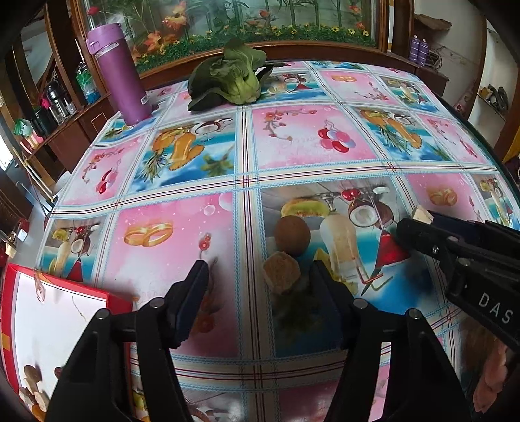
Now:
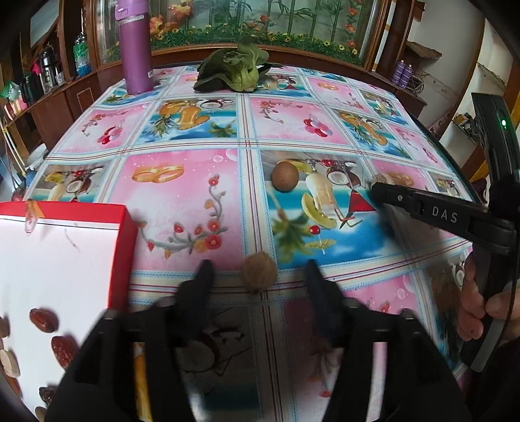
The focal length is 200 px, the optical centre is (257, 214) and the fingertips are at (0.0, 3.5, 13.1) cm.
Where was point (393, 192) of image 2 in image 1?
[426, 236]
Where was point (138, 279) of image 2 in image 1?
[136, 354]
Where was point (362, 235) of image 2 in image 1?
[390, 299]
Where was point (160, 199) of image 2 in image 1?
[151, 267]
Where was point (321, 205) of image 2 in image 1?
[339, 265]
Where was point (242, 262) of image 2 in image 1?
[236, 347]
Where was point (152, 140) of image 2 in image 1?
[143, 188]
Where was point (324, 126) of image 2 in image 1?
[344, 135]
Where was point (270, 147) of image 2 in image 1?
[274, 182]
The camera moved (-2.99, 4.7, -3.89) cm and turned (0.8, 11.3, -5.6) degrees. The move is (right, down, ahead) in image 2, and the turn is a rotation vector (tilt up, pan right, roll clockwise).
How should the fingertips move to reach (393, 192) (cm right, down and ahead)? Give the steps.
In image 1: (426, 236)
Lens distortion: too large to triangulate
Estimated depth ≈ 14.8 cm
Right of the camera ≈ 12.0 cm
Down from the camera ≈ -1.9 cm
From the fingertips = (right, down, depth) - fingertips = (12.0, -1.9, 14.8) - (0.0, 3.5, 13.1) = (12.0, -5.4, 1.7) cm
If I closed now, would that point be between the fingertips? no
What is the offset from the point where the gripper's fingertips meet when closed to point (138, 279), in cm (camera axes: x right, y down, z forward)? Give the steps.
In image 1: (136, 354)
Lens distortion: too large to triangulate
Estimated depth ≈ 11.4 cm
Right of the camera ≈ -8.2 cm
Down from the camera ≈ 4.5 cm
From the fingertips = (right, down, depth) - fingertips = (-8.2, 4.5, 11.4) - (0.0, 3.5, 13.1) = (-8.2, 1.0, -1.7) cm
If I closed now, would that point be between the fingertips? no
